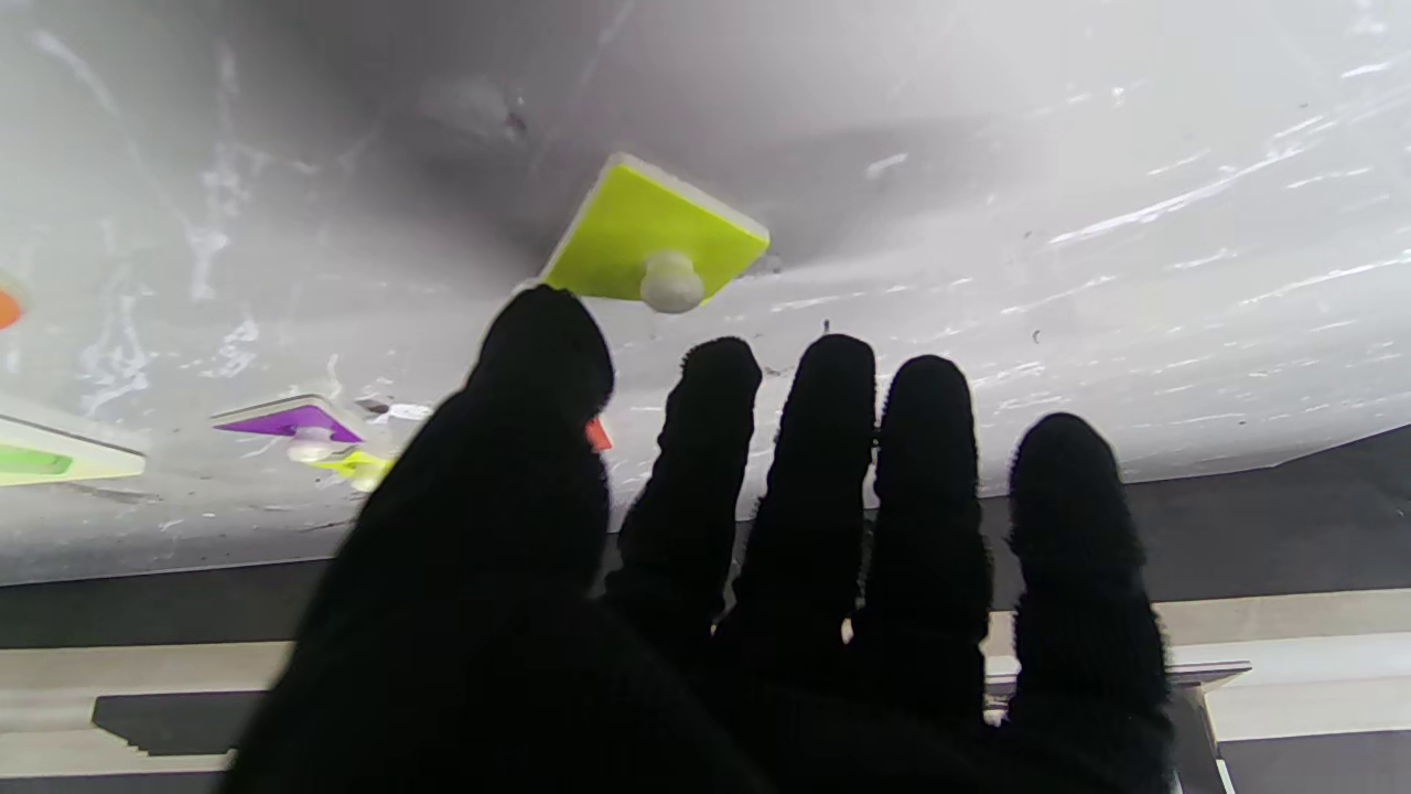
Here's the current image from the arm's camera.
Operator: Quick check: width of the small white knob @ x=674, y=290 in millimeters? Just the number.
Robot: 13
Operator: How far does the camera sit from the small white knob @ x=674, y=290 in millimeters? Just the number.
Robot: 128
